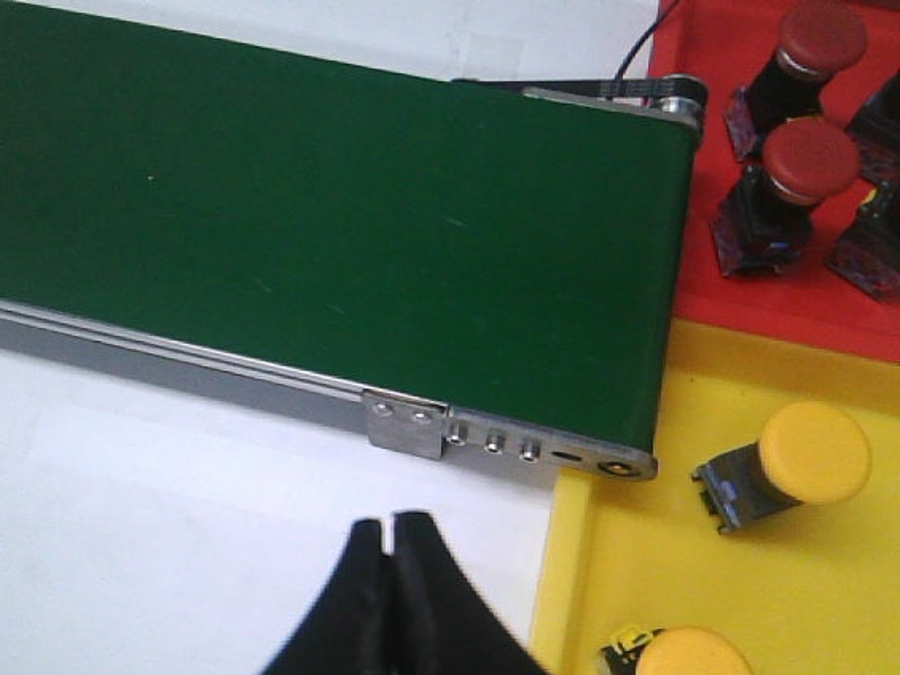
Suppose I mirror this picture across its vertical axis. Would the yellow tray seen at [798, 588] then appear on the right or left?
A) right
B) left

B

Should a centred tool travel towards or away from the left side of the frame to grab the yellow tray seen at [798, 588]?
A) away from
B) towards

A

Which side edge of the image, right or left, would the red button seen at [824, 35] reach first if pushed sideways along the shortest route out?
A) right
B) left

A

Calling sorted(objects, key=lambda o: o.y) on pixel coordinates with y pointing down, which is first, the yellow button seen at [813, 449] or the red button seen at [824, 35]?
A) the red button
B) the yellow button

A

